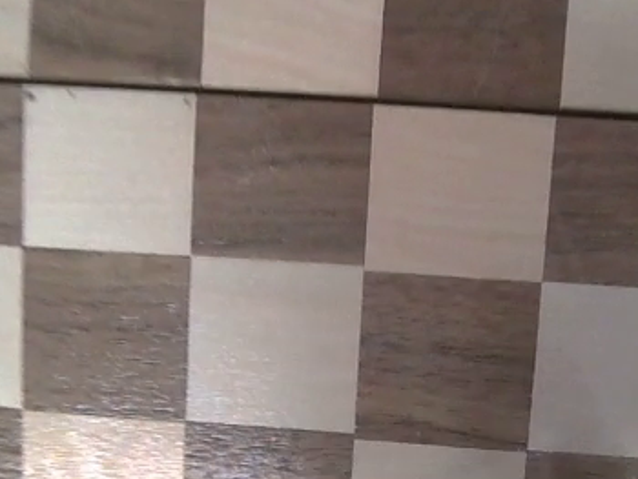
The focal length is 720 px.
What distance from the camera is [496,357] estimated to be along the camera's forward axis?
0.120 metres

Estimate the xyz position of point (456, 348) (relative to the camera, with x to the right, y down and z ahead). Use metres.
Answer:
(0.024, 0.019, 0.121)

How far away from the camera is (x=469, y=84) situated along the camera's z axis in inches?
4.75

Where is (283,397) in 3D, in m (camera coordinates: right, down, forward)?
(-0.006, 0.028, 0.126)

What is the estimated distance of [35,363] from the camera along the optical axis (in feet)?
0.433

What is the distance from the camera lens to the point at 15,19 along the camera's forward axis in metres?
0.132

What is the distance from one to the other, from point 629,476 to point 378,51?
3.35 inches

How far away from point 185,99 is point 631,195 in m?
0.078

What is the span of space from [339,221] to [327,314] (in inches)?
0.64

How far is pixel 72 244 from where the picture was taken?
0.429 feet

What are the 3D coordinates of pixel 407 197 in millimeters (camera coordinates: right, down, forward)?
(15, -7, 122)

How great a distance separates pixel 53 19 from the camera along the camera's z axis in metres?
0.131

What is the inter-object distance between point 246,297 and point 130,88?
0.041m

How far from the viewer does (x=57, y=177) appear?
0.430 ft

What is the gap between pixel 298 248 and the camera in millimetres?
125

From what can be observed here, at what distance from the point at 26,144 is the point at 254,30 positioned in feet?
0.147

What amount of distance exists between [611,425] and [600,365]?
0.035ft

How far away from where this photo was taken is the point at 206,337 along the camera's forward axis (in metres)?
0.127
